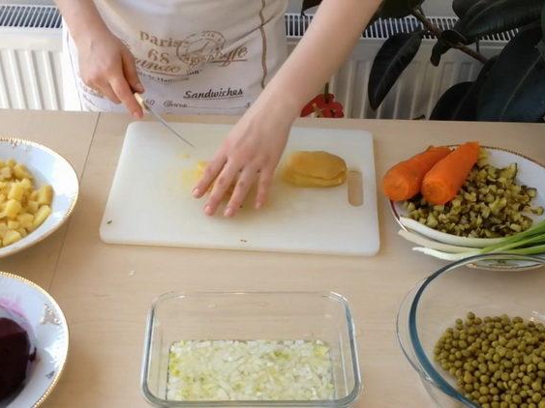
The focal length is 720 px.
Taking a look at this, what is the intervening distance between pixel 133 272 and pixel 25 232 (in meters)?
0.17

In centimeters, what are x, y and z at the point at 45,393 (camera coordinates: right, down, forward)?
(-25, 21, 80)

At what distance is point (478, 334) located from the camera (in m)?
0.91

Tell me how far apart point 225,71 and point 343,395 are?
0.76m

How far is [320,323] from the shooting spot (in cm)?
92

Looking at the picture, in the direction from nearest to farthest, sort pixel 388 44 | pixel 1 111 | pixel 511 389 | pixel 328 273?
1. pixel 511 389
2. pixel 328 273
3. pixel 1 111
4. pixel 388 44

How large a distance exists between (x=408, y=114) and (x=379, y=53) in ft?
1.09

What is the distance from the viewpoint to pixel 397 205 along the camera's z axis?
1.11 metres

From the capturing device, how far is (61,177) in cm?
111

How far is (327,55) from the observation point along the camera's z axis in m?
1.11

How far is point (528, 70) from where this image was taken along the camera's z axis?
1.51m

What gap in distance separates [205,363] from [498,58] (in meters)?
1.03

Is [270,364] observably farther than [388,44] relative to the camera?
No

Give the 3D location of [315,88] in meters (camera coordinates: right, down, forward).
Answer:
(0.07, -0.18, 1.12)

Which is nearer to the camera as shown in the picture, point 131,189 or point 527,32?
point 131,189

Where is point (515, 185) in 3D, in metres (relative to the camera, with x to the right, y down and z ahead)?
(0.39, -0.03, 1.16)

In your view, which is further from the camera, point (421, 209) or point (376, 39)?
point (376, 39)

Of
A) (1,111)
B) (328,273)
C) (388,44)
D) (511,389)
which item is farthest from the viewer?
(388,44)

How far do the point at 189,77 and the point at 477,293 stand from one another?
2.28 feet

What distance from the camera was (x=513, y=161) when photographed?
1.20 meters

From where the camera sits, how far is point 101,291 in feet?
3.21

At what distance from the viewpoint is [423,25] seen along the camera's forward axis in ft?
5.99

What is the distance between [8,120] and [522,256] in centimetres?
91
